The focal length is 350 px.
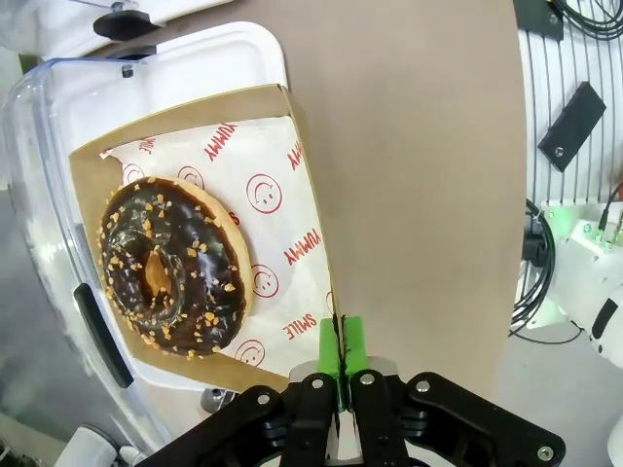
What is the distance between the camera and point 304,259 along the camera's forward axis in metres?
0.15

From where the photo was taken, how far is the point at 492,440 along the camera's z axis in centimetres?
7.4

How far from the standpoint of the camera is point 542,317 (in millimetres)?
542

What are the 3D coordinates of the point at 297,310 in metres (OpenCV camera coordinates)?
(-0.006, 0.034, 0.161)

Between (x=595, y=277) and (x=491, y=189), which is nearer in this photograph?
(x=491, y=189)

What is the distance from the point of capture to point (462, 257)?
38.2 cm

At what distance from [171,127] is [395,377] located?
0.445 feet

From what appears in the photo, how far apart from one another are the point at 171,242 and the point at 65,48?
38.2cm

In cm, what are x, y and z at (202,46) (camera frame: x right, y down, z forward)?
(-10.6, -19.0, 30.2)

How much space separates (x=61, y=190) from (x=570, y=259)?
2.095ft

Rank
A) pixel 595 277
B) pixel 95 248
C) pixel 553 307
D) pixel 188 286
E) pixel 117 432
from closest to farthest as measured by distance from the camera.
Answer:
pixel 188 286
pixel 95 248
pixel 595 277
pixel 553 307
pixel 117 432

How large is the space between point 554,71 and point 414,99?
0.31 meters

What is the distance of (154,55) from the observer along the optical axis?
305mm

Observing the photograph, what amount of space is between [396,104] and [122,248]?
0.944 ft

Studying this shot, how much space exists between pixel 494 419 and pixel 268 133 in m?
0.13

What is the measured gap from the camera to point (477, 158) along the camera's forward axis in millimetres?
339

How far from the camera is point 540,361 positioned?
45.49 inches

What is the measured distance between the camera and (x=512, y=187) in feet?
1.13

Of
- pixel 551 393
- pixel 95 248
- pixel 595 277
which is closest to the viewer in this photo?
pixel 95 248

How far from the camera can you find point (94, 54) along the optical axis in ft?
1.06

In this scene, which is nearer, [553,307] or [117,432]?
[553,307]

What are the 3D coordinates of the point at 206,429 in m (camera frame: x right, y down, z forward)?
(-0.029, 0.054, 0.087)

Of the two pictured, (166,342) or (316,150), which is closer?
(166,342)
